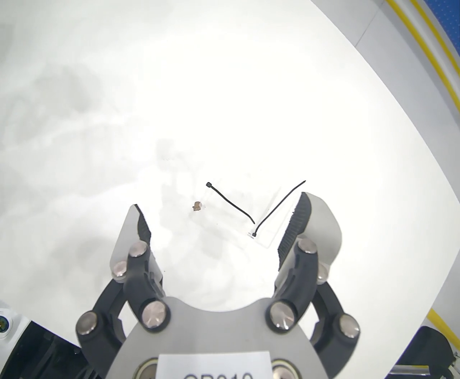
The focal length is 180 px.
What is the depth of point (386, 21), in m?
1.12
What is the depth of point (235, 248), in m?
0.24
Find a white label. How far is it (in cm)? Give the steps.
Location: (254, 365)
Opposite edges: (158, 365), (271, 365)
Apparent size = 271 - 158 = 113 px
Real size: about 3.2 cm
Distance from the camera = focal length * real size / apparent size = 180 * 3.2 / 113 = 5.1 cm
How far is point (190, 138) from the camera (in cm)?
22.6
